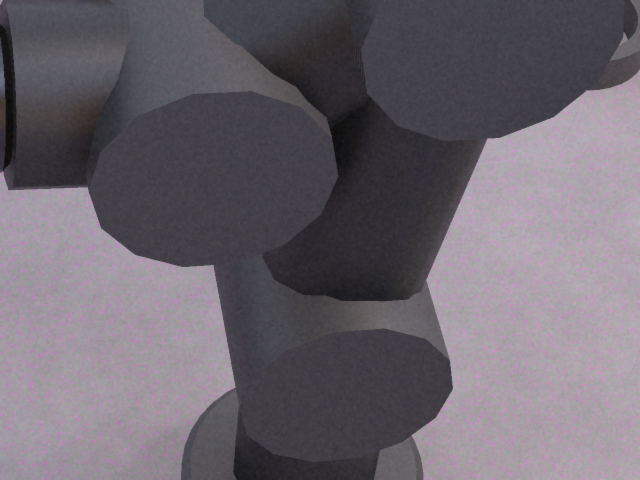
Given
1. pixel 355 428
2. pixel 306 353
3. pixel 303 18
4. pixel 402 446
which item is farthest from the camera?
pixel 402 446

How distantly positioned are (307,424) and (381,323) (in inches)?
2.50

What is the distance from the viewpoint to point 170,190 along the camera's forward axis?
569 millimetres

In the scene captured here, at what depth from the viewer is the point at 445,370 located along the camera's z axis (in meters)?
0.65

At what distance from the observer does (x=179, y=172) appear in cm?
56.3

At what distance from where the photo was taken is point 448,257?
917mm

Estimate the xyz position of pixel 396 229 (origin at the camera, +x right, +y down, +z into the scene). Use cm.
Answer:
(2.8, -0.4, 60.7)

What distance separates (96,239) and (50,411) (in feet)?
0.39

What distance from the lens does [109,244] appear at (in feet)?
2.96

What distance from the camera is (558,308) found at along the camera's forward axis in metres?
0.90

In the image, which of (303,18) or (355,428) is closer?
(303,18)

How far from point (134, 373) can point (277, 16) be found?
1.105 ft

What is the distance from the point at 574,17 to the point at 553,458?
14.10 inches

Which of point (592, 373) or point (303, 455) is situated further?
point (592, 373)

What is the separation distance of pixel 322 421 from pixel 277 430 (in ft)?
0.06

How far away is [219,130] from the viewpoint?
551mm

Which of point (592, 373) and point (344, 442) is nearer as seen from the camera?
point (344, 442)

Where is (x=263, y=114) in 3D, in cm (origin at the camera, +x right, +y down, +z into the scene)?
(-1.9, -4.2, 55.0)

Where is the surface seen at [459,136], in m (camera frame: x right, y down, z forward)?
(0.047, -0.035, 0.555)

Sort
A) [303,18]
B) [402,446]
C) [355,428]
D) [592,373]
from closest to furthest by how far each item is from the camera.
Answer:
1. [303,18]
2. [355,428]
3. [402,446]
4. [592,373]

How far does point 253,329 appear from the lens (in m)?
0.65

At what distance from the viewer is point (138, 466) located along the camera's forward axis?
2.637ft
